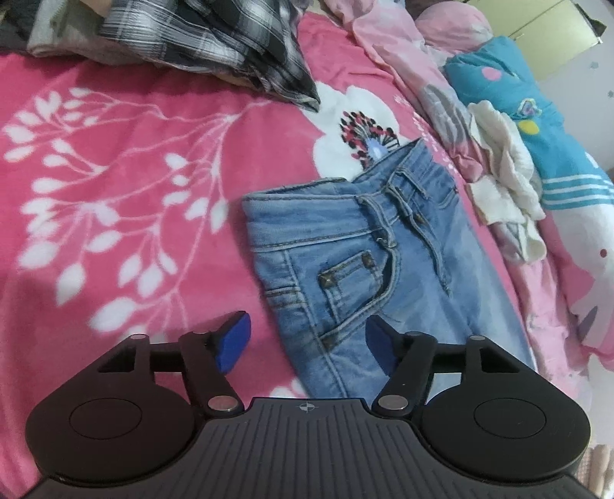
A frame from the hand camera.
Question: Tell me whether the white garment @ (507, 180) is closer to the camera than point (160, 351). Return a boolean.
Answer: False

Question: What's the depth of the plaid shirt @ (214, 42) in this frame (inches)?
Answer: About 6.1 inches from the camera.

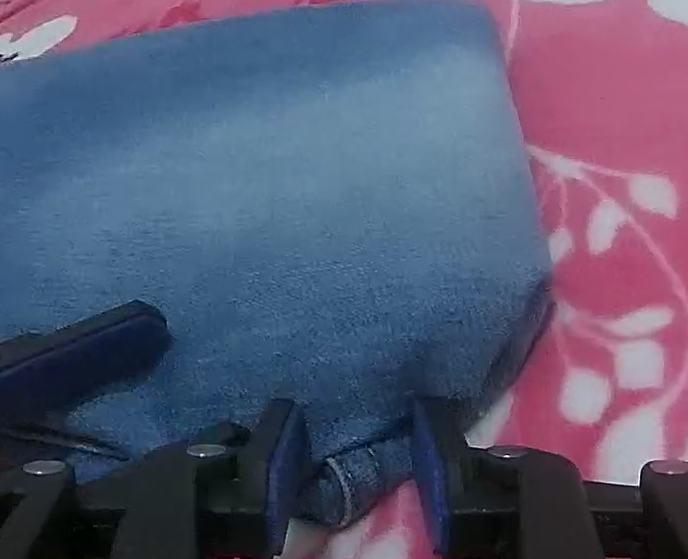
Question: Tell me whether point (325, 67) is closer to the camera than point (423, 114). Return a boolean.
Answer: False

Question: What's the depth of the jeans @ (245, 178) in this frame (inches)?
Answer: About 8.5 inches from the camera.

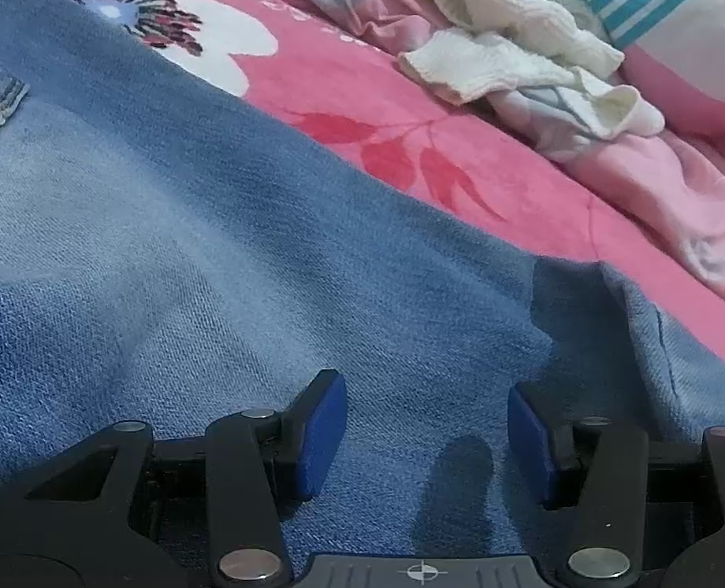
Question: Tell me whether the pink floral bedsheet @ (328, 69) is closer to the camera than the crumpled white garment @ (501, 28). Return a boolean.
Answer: True

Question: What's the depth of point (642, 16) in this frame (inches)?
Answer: About 21.2 inches from the camera.

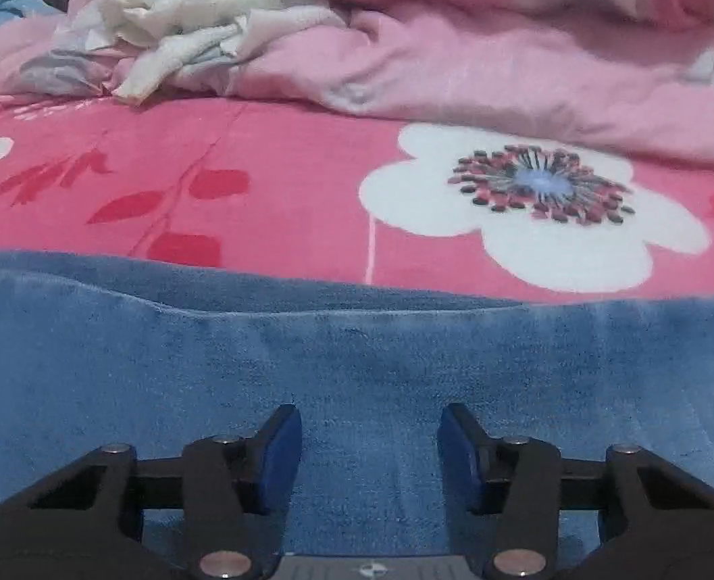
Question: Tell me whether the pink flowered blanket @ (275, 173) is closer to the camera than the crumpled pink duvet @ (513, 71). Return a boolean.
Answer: True

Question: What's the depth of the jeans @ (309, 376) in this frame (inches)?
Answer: About 6.6 inches from the camera.

